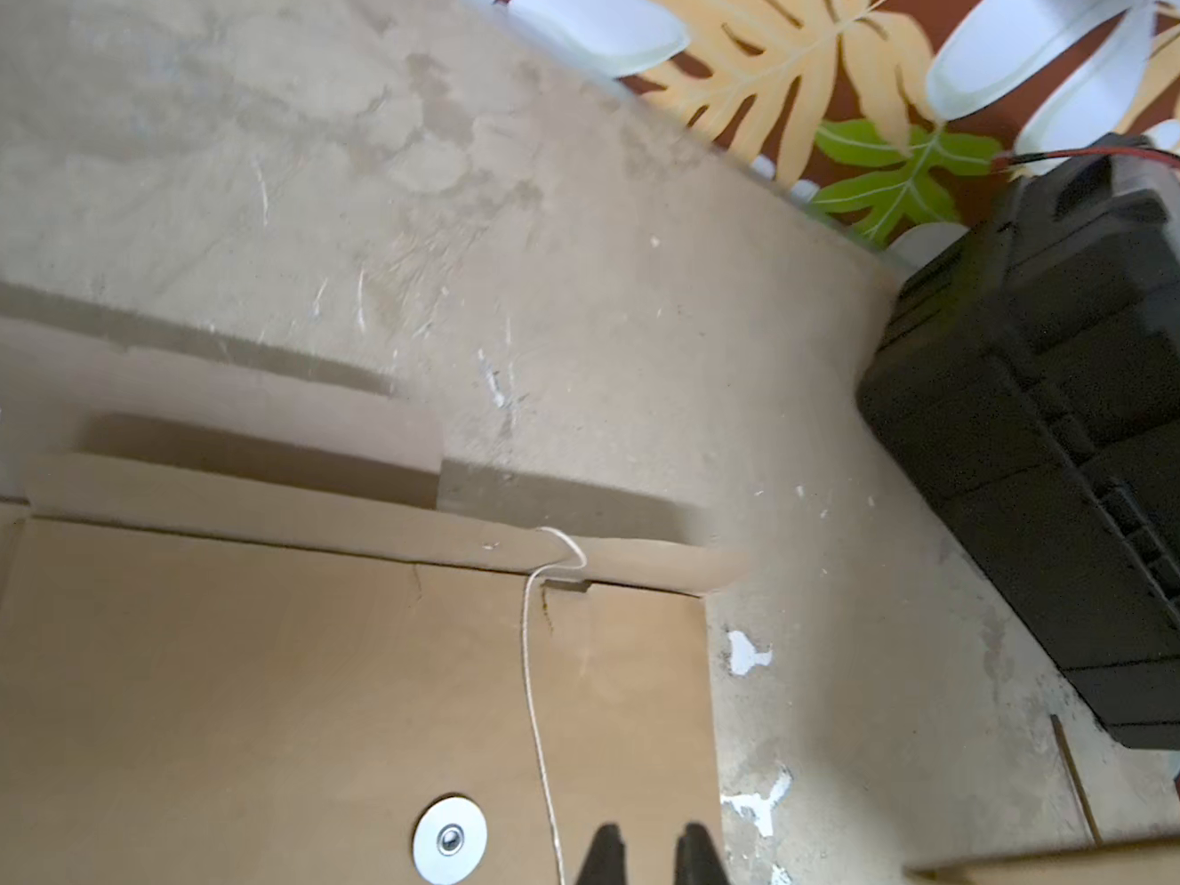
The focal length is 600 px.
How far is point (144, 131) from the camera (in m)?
0.21
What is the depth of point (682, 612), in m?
0.28
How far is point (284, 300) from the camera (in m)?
0.22
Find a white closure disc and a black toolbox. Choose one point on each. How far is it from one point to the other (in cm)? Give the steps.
White closure disc: at (453, 825), depth ≈ 19.8 cm
Black toolbox: at (1063, 395), depth ≈ 34.7 cm
Gap across the image ≈ 34.4 cm
Depth gap = 34.7 - 19.8 = 14.9 cm
Distance = √(gap across the image² + depth gap²) = √(34.4² + 14.9²) = 37.5 cm
